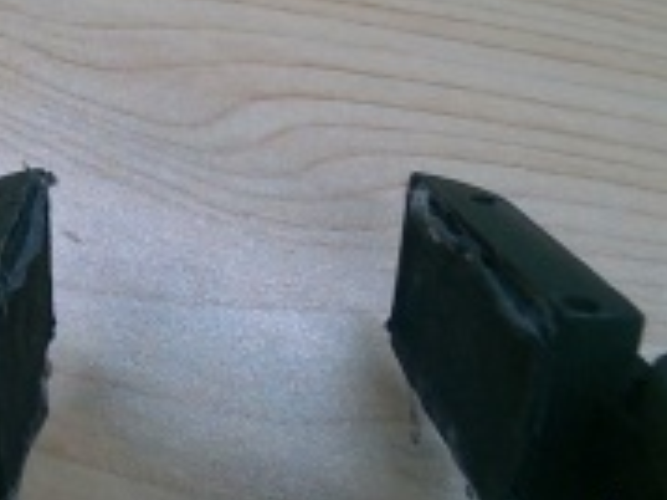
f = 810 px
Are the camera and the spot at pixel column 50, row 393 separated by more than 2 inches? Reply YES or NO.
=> YES
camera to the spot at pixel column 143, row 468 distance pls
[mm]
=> approx. 108 millimeters
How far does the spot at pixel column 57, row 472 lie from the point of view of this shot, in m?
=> approx. 0.11 meters
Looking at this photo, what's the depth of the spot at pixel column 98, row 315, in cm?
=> approx. 12 centimeters
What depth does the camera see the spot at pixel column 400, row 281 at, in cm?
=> approx. 12 centimeters
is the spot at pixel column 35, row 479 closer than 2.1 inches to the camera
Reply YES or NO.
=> NO
